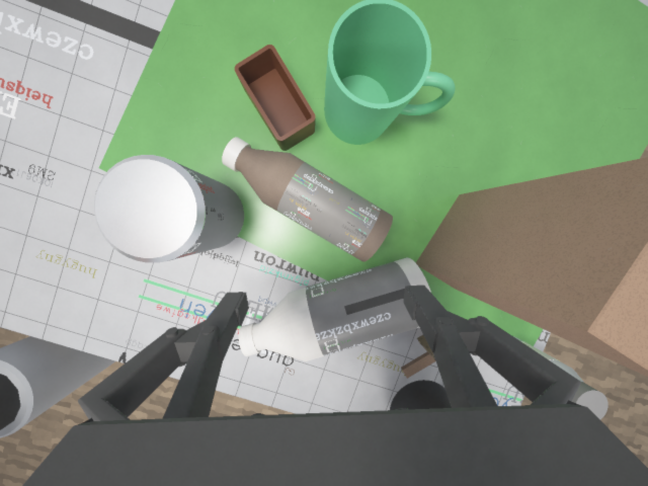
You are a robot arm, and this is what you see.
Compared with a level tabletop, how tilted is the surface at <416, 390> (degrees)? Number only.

85

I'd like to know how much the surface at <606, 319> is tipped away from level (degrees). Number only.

1

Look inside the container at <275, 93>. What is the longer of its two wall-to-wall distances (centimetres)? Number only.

7

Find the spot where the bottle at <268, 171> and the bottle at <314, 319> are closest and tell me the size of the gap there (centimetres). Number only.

1

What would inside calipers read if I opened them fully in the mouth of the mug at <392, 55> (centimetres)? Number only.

7

